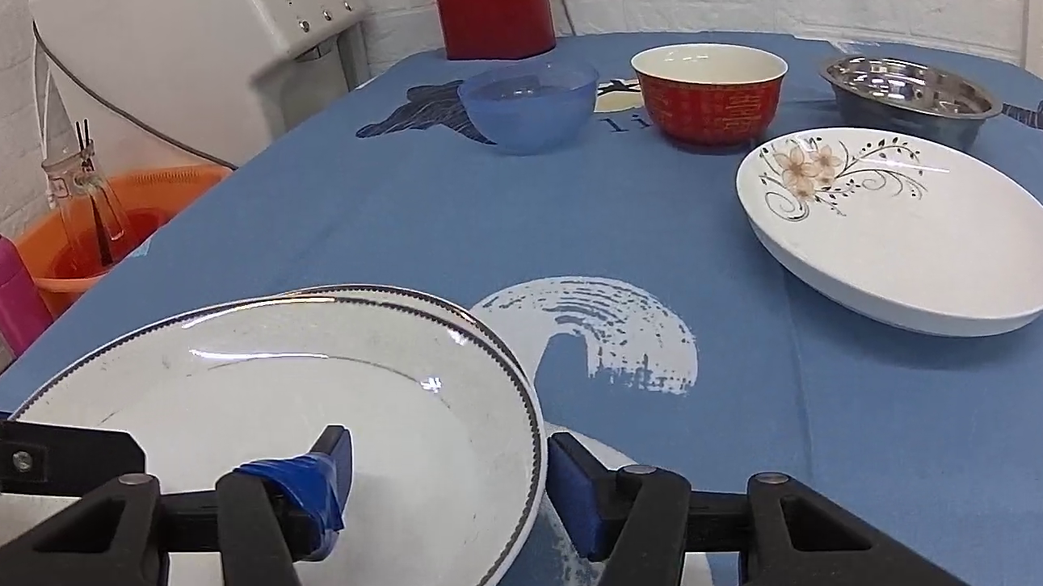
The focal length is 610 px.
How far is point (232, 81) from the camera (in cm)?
68.1
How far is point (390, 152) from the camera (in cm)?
46.8
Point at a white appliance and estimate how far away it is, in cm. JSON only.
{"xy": [203, 24], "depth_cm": 63.9}
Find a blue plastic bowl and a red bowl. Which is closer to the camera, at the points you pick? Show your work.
Blue plastic bowl: pixel (532, 104), depth ≈ 37.9 cm
Red bowl: pixel (706, 93), depth ≈ 32.9 cm
Comparison: 32.9 < 37.9
Closer to the camera: red bowl
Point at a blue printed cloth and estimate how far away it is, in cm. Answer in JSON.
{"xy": [742, 366], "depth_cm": 21.0}
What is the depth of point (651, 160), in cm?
37.1
